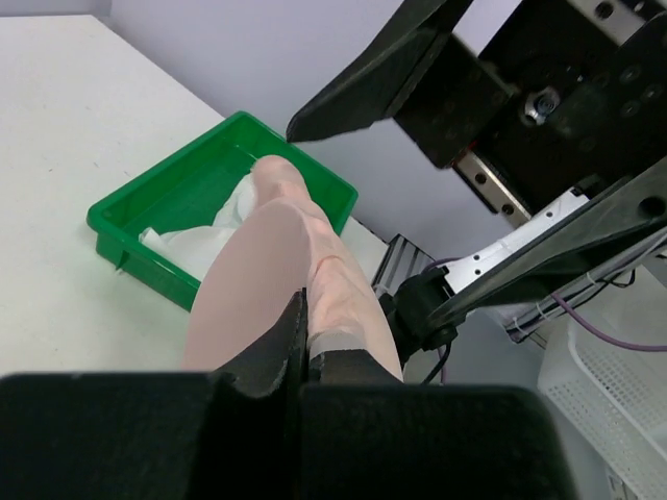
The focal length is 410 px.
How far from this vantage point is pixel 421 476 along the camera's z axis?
0.096 ft

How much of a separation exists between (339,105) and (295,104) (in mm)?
619

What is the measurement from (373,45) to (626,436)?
2.566 ft

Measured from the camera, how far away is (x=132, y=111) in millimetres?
629

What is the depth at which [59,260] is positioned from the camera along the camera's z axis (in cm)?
42.1

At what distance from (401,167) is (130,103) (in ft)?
1.517

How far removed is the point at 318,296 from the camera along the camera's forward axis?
5.09 inches

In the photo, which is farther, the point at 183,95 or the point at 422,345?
the point at 183,95

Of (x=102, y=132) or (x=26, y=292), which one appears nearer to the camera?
(x=26, y=292)

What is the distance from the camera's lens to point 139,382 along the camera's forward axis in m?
0.034

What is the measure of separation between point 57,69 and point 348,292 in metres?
0.687

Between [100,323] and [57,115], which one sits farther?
[57,115]

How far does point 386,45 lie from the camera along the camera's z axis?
0.157 meters

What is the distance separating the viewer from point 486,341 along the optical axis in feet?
2.463

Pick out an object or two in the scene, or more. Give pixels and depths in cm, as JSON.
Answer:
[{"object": "fabric", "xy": [297, 260], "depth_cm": 15.9}]

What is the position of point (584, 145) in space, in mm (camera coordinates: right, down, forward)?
(104, -44, 167)

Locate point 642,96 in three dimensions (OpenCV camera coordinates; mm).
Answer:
(114, -58, 148)

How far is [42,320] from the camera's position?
1.237 feet
